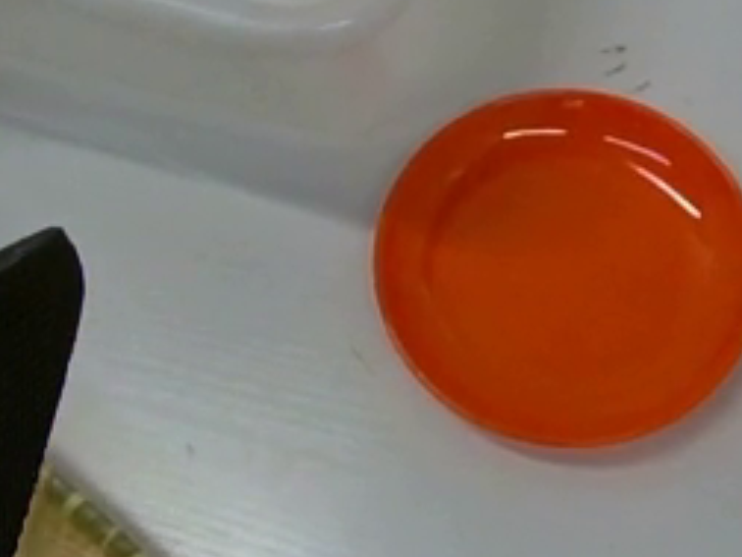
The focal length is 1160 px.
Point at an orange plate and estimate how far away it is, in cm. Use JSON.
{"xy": [566, 243], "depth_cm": 46.4}
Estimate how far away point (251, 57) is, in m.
0.423
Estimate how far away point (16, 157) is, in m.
0.503
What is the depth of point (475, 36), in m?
0.524
